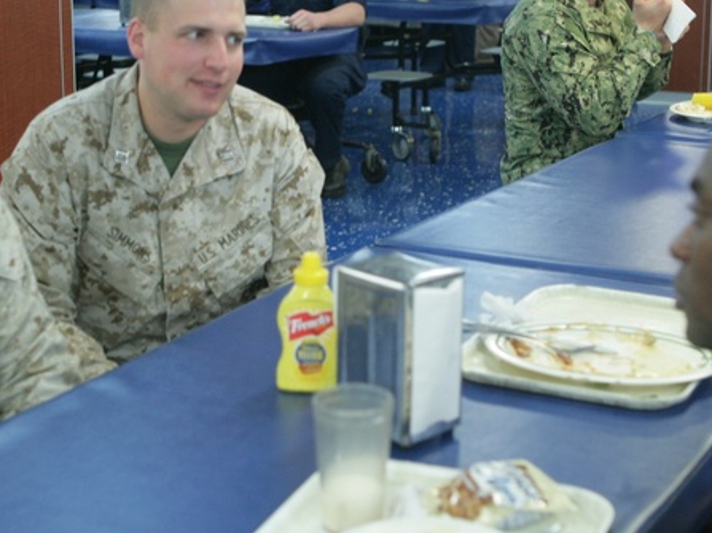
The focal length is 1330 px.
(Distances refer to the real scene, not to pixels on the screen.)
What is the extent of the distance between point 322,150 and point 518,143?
2.84 m

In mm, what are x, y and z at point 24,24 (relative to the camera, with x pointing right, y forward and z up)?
(-1153, 4621, 843)

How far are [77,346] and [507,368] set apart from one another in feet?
2.85

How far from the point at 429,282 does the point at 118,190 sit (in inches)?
44.6

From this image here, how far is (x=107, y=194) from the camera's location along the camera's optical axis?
8.81 feet

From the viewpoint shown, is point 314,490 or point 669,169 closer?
point 314,490

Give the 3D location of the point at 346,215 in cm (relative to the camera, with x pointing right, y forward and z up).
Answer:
(-5, 648, 25)

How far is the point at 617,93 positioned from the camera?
157 inches

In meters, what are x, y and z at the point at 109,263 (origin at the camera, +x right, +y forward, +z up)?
(-0.50, 2.72, 0.01)

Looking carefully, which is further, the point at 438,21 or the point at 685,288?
the point at 438,21

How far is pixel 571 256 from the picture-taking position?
2.69 metres

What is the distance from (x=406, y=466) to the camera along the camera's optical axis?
1676 mm

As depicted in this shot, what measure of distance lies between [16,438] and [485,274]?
3.47 ft

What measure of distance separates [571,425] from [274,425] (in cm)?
41

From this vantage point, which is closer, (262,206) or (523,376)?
(523,376)

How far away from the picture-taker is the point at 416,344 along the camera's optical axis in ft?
5.67

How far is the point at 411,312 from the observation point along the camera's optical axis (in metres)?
1.72

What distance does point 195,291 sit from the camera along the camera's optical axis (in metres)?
2.74

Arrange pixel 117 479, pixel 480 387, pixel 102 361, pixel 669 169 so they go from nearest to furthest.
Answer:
pixel 117 479, pixel 480 387, pixel 102 361, pixel 669 169

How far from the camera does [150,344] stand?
109 inches

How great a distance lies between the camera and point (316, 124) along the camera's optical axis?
7.06 meters

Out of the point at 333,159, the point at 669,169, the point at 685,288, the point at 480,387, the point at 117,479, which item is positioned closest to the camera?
the point at 685,288

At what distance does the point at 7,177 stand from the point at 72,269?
0.23 meters
